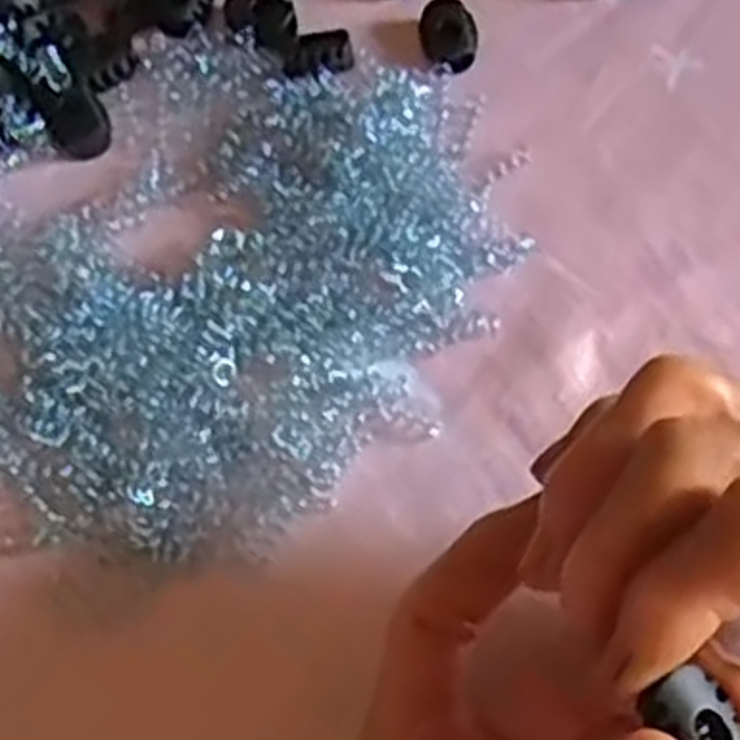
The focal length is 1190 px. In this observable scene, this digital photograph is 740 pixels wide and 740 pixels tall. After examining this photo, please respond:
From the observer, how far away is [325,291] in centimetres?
33.4

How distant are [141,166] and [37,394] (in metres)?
0.079

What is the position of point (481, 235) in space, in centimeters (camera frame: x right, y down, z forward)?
(3.2, -3.8, 33.9)

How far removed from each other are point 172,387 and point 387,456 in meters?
0.061

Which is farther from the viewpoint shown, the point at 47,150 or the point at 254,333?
the point at 47,150

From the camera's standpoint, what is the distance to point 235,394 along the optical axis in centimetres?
32.4

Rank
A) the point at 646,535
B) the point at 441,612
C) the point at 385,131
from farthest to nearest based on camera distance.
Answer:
the point at 385,131
the point at 441,612
the point at 646,535

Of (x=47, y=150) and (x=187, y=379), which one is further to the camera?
(x=47, y=150)

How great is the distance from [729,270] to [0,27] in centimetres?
22.5

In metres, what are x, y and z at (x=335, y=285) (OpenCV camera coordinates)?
(-0.009, -0.023, 0.334)

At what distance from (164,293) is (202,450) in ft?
0.164

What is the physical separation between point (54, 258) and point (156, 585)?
0.102 meters

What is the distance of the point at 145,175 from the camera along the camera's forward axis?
36.1 cm

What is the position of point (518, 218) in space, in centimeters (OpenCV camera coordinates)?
(4.3, -4.4, 34.4)

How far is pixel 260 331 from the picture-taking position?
0.330m

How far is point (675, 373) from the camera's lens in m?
0.229

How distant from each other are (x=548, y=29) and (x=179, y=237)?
13.1 centimetres

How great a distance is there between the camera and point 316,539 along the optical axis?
31.1cm

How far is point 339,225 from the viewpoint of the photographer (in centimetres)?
34.0

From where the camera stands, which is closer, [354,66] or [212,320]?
[212,320]

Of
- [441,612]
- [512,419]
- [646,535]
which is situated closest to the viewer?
[646,535]

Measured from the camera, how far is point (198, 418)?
1.055 ft

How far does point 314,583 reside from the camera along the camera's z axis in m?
0.309
